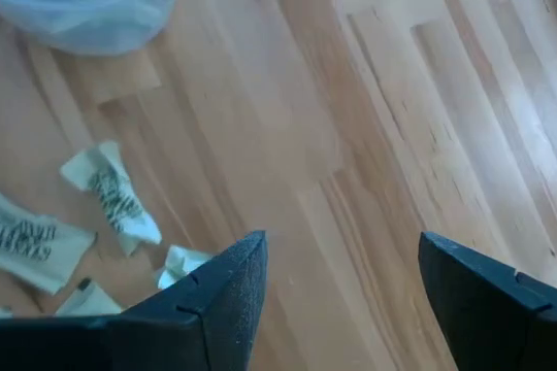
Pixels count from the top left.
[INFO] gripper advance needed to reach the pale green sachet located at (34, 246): 4.1 centimetres.
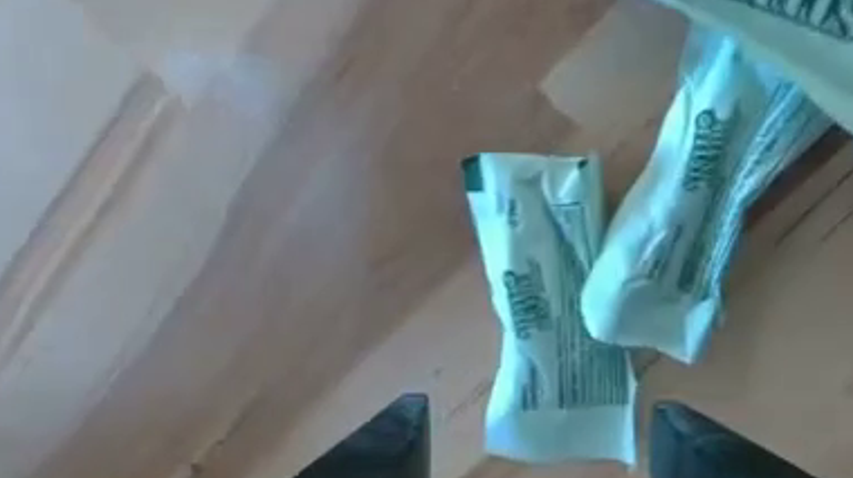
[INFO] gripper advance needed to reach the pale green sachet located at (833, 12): 2.2 centimetres.
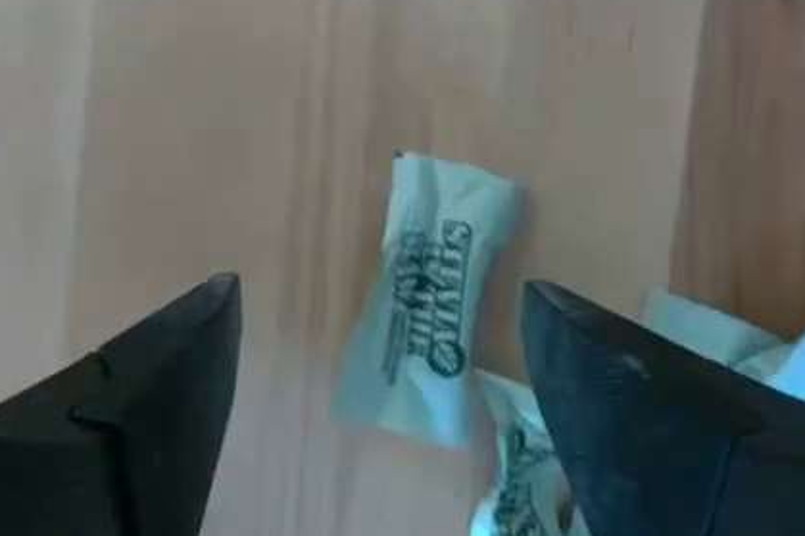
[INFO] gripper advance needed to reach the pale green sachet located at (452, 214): 3.1 centimetres.
